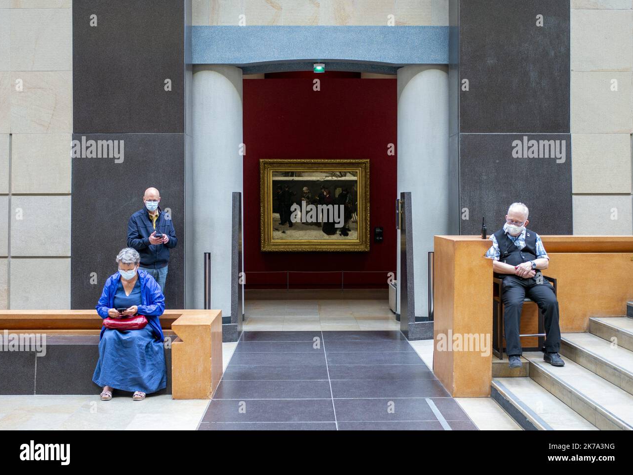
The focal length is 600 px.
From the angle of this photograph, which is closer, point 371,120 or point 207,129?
point 207,129

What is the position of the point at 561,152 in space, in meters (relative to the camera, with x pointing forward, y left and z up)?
(8.17, -3.32, 1.14)

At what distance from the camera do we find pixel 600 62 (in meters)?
8.20

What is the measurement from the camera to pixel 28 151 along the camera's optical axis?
26.4 ft

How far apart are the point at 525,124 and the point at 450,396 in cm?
432

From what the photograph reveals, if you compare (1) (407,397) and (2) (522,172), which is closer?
(1) (407,397)

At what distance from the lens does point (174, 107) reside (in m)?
8.00

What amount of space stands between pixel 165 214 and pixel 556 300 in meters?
4.97

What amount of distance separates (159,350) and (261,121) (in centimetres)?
728

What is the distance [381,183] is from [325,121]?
1.66 metres

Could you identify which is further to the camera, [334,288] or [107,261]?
[334,288]

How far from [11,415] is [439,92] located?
6.53m

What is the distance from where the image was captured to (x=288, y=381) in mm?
5953

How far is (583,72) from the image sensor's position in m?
8.18

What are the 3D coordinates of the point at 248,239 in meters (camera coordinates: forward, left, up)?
(12.13, 1.38, -0.03)

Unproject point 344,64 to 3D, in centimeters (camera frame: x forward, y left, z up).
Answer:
(855, -39, 245)

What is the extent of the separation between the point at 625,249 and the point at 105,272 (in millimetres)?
6332

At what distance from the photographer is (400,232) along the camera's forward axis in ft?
28.0

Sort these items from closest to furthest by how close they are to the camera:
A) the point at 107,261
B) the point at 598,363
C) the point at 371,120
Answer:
the point at 598,363, the point at 107,261, the point at 371,120

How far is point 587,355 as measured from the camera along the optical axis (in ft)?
17.4

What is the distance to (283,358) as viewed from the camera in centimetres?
686

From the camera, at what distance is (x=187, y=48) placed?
26.6ft

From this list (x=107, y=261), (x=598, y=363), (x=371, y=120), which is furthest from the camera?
(x=371, y=120)
